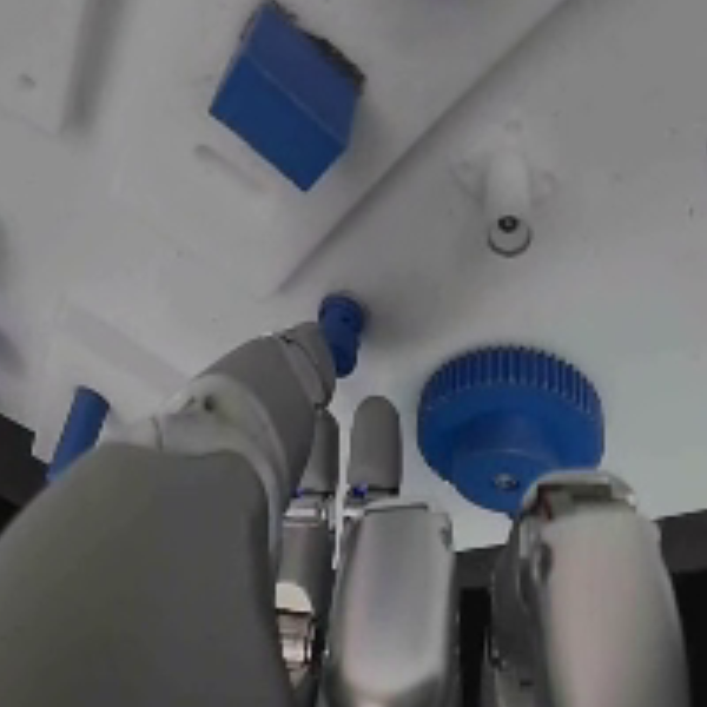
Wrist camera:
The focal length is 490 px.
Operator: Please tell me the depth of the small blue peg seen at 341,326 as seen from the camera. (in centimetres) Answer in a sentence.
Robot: The small blue peg seen at 341,326 has a depth from the camera of 13.9 cm.
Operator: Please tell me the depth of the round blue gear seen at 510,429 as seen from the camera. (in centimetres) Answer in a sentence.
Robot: The round blue gear seen at 510,429 has a depth from the camera of 14.0 cm.
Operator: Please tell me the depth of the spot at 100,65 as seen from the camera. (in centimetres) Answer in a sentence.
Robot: The spot at 100,65 has a depth from the camera of 9.9 cm.
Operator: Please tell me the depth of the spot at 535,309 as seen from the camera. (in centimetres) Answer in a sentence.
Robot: The spot at 535,309 has a depth from the camera of 13.0 cm.
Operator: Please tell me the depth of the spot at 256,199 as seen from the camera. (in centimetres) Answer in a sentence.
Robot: The spot at 256,199 has a depth from the camera of 11.4 cm.
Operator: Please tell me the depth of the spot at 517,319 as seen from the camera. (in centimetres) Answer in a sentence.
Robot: The spot at 517,319 has a depth from the camera of 13.3 cm.
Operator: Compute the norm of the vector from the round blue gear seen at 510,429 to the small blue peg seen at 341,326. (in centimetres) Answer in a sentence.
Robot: Between the round blue gear seen at 510,429 and the small blue peg seen at 341,326, the distance is 5.4 cm.
